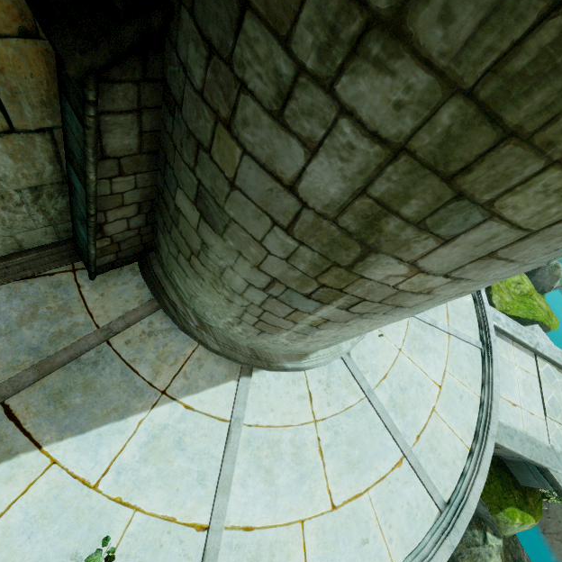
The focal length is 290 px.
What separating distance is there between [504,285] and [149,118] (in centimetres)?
1314

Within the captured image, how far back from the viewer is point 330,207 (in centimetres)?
219

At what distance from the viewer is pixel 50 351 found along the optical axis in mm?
4508

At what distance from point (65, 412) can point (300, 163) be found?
16.0ft

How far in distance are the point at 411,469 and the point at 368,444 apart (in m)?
1.14

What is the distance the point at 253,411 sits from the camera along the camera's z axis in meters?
5.33

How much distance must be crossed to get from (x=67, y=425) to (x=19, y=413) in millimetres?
624

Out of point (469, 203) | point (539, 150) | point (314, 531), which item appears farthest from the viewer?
point (314, 531)

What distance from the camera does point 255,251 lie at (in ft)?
9.98

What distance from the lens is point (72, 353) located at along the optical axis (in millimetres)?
4576

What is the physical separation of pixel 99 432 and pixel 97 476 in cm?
57

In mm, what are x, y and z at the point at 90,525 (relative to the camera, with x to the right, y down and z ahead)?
(-2563, 3290, 3943)

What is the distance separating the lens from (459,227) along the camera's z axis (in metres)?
2.00

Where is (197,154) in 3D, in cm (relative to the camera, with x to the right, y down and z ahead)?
(-78, -119, 271)

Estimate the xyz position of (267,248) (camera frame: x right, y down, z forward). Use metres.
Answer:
(-0.13, -0.33, 2.88)

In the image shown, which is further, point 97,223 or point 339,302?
point 97,223

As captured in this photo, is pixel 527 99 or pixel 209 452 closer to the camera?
pixel 527 99

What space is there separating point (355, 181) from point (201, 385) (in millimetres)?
4519

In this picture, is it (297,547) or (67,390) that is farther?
(297,547)

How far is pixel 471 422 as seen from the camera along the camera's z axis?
726 centimetres

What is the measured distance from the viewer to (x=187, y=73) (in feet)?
7.52

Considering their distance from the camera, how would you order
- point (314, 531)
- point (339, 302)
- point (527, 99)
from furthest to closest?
point (314, 531) → point (339, 302) → point (527, 99)

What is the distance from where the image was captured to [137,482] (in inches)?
169
